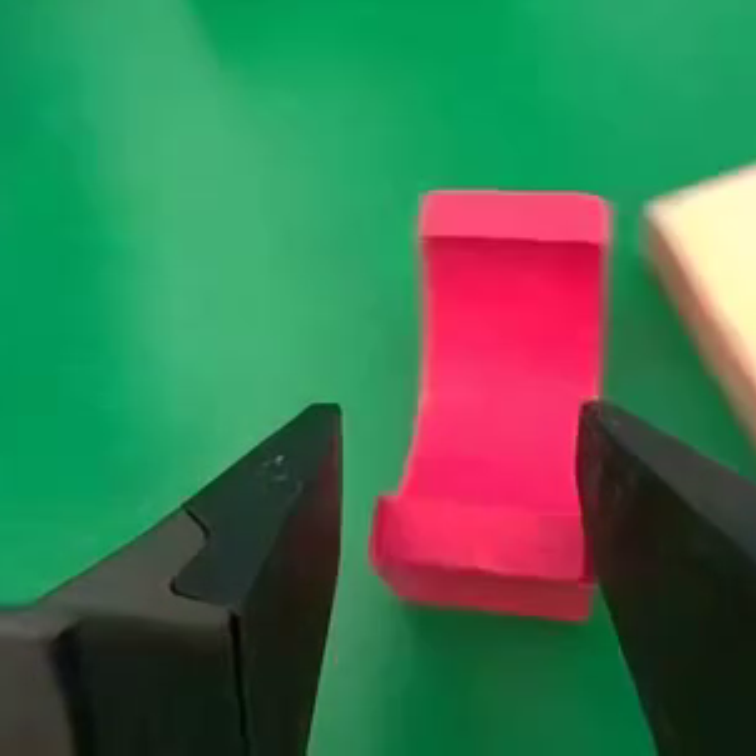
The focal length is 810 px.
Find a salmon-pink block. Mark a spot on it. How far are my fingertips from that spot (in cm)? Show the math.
Where the fingertips would meet: pixel (459, 453), depth ≈ 11.0 cm
Salmon-pink block: pixel (474, 529), depth ≈ 11.4 cm
Ahead = object depth - fingertip depth = 11.4 - 11.0 = 0.4 cm
Right of the fingertips ≈ 0.2 cm
Down from the fingertips ≈ 1.2 cm
Straight-line distance = √(ahead² + right² + down²) = √(0.4² + 0.2² + 1.2²) = 1.3 cm
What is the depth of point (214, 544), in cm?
6.7
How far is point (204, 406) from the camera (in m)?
0.160
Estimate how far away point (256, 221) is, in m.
0.181
